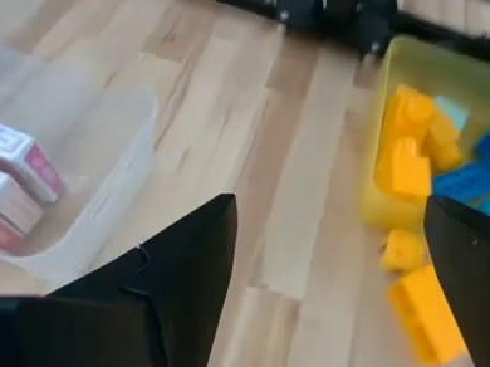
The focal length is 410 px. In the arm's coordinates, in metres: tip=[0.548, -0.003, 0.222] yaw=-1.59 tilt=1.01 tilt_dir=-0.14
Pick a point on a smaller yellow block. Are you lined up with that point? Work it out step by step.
Smaller yellow block: at (403, 253)
Spot straight below the gripper: (257, 361)
Offset right in the image ≈ 0.113 m
Offset up in the image ≈ 0.077 m
Image right, in the arm's axes = (cos(yaw), sin(yaw)) = (cos(-1.59), sin(-1.59)) = (-0.019, -1.000)
Image up, in the arm's axes = (-sin(yaw), cos(yaw)) = (1.000, -0.019)
Move = offset right × image right + offset up × image up = 0.113 × (-0.019, -1.000) + 0.077 × (1.000, -0.019) = (0.075, -0.114) m
New position = tip + move = (0.548, -0.003) + (0.075, -0.114) = (0.623, -0.117) m
Length of the move = √(0.075² + (-0.114)²) = 0.136 m
Lined up (within 0.02 m)? 0.136 ≥ 0.02, so no
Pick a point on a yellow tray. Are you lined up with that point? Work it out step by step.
Yellow tray: at (440, 72)
Spot straight below the gripper: (257, 361)
Offset right in the image ≈ 0.177 m
Offset up in the image ≈ 0.275 m
Image right, in the arm's axes = (cos(yaw), sin(yaw)) = (cos(-1.59), sin(-1.59)) = (-0.019, -1.000)
Image up, in the arm's axes = (-sin(yaw), cos(yaw)) = (1.000, -0.019)
Move = offset right × image right + offset up × image up = 0.177 × (-0.019, -1.000) + 0.275 × (1.000, -0.019) = (0.272, -0.182) m
New position = tip + move = (0.548, -0.003) + (0.272, -0.182) = (0.820, -0.185) m
Length of the move = √(0.272² + (-0.182)²) = 0.327 m
Lined up (within 0.02 m)? 0.327 ≥ 0.02, so no
